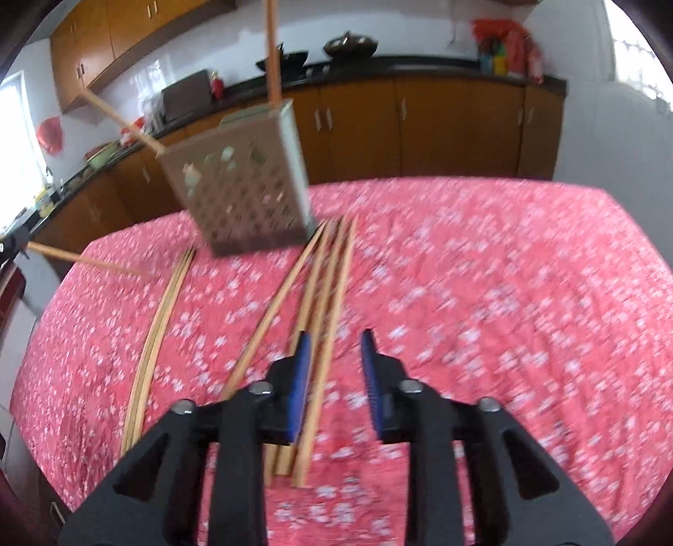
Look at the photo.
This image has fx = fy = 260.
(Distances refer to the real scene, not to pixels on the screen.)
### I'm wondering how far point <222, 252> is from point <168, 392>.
16.8cm.

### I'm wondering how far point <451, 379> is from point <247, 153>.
23.6cm.

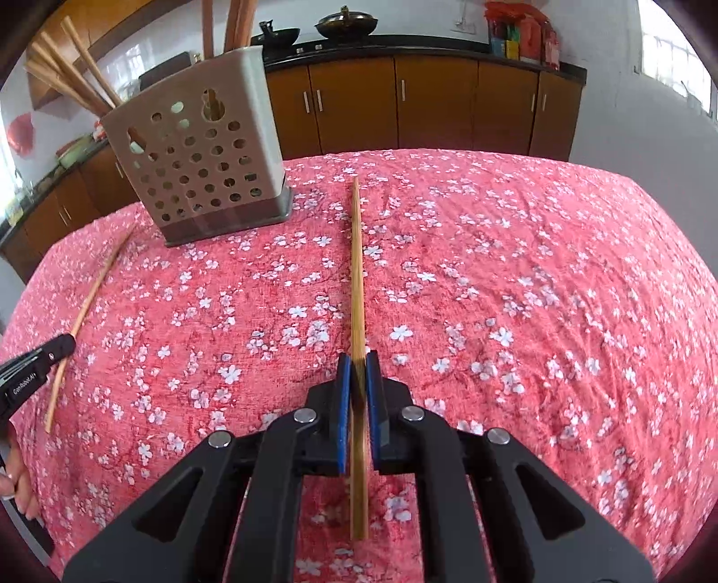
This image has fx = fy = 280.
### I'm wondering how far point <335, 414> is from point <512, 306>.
11.9cm.

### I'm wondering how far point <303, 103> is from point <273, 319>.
123.7cm.

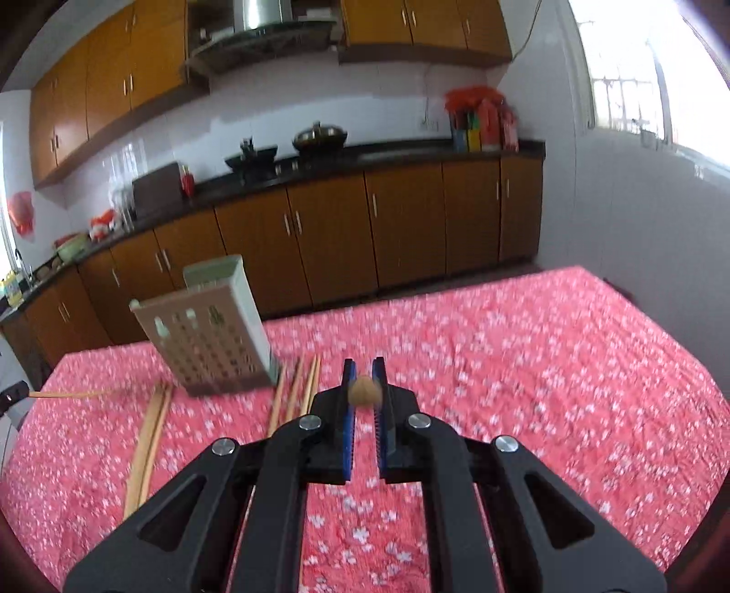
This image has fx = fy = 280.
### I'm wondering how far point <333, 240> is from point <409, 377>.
118.5cm.

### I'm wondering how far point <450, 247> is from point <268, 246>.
100.1cm.

